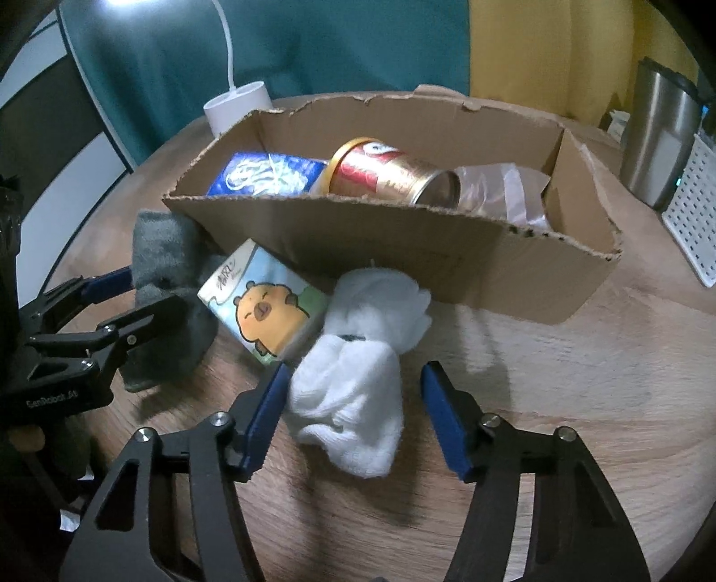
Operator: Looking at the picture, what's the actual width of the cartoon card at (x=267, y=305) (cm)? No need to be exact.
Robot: 4 cm
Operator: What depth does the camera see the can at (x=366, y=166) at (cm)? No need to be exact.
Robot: 13 cm
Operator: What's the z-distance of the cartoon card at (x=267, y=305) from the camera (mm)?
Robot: 130 mm
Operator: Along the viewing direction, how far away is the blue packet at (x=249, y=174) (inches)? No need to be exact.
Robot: 6 in
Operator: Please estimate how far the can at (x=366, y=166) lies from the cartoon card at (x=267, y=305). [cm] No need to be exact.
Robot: 9 cm
